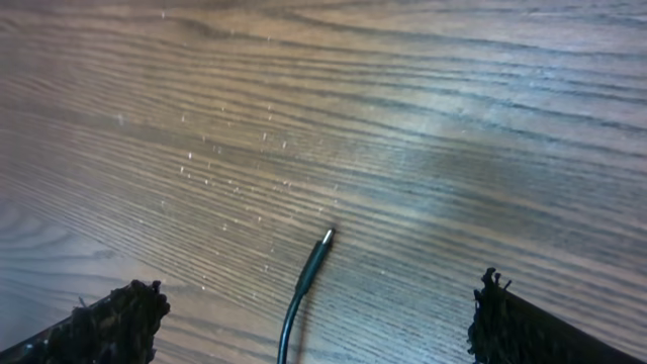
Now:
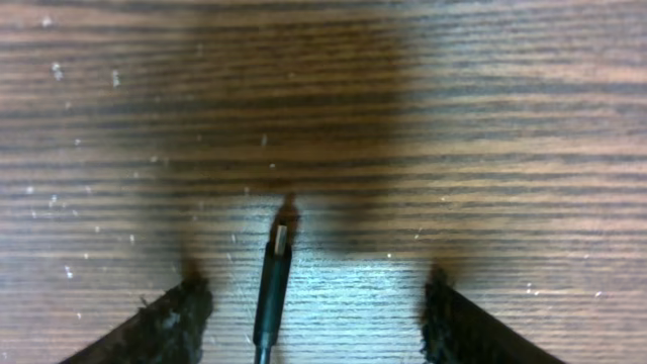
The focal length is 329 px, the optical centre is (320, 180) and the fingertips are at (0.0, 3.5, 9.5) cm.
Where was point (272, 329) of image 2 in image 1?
[306, 285]
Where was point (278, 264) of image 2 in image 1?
[322, 247]
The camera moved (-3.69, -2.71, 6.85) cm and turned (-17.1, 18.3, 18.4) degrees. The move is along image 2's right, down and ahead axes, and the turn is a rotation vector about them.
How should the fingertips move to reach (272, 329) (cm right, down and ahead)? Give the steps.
Match in image 1: (306, 285)
Lens distortion: small
Without the rotation = (306, 285) rotated by (17.1, -18.3, -18.4) degrees = (219, 203)
Shift in y = 203 − 329 = -126 px
Pixels from centre = 203 − 180 = 23 px
Depth = (focal length × move down − pixels from centre × move ahead) ÷ shift = (329 × (-2.71) − 23 × 6.85) ÷ (-126) = (-891.59 − 157.55) ÷ (-126) = -1049.14 ÷ (-126) = 8.3 cm
Right of the camera = (x − centre x) × depth ÷ focal length = (272 − 320) × 8.3 ÷ 329 = -1.2 cm
Down from the camera = (y − centre y) × depth ÷ focal length = (329 − 180) × 8.3 ÷ 329 = 3.8 cm
From the fingertips = (right, down, depth) − fingertips = (-1.2, 3.8, 8.3) − (0.0, 3.5, 9.5) = (-1.2, 0.3, -1.2) cm
Between the fingers? yes
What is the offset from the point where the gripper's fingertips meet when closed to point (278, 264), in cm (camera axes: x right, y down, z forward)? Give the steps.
Match in image 1: (322, 247)
Lens distortion: small
Without the rotation = (322, 247) rotated by (17.1, -18.3, -18.4) degrees = (221, 163)
Shift in y = 163 − 264 = -101 px
Pixels from centre = 163 − 180 = -17 px
Depth = (focal length × move down − pixels from centre × move ahead) ÷ shift = (329 × (-2.71) − (-17) × 6.85) ÷ (-101) = (-891.59 − (-116.45)) ÷ (-101) = -775.14 ÷ (-101) = 7.7 cm
Right of the camera = (x − centre x) × depth ÷ focal length = (278 − 320) × 7.7 ÷ 329 = -1.0 cm
Down from the camera = (y − centre y) × depth ÷ focal length = (264 − 180) × 7.7 ÷ 329 = 2.0 cm
From the fingertips = (right, down, depth) − fingertips = (-1.0, 2.0, 7.7) − (0.0, 3.5, 9.5) = (-1.0, -1.5, -1.8) cm
Between the fingers? no
